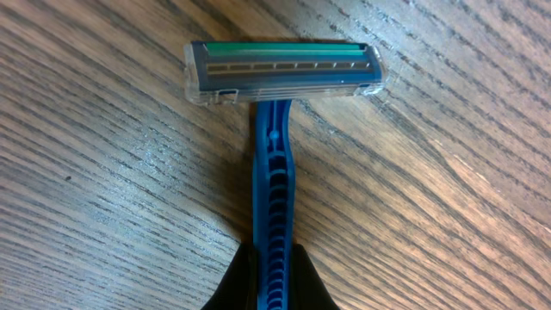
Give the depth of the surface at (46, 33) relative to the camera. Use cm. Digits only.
6.5
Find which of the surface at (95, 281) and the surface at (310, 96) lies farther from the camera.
surface at (95, 281)
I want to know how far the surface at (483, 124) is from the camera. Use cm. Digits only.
8.2
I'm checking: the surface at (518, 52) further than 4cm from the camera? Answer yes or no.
yes
